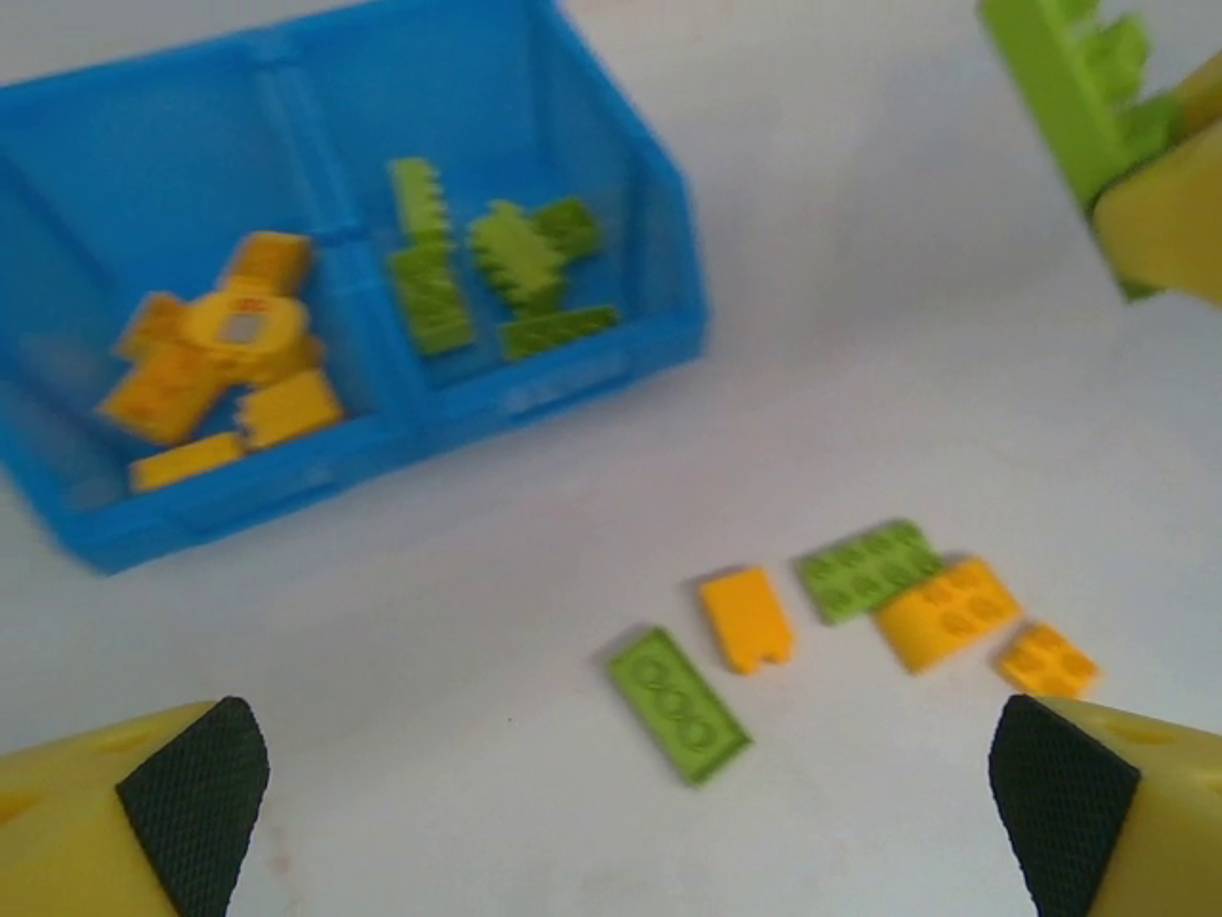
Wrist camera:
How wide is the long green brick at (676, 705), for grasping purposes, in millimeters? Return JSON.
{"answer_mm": 32}

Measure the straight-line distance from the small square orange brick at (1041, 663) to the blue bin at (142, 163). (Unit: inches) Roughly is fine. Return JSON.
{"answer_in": 21}

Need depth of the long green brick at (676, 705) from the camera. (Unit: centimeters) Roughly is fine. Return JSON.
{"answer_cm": 32}

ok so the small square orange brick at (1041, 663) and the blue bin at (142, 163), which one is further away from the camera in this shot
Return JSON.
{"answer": "blue bin"}

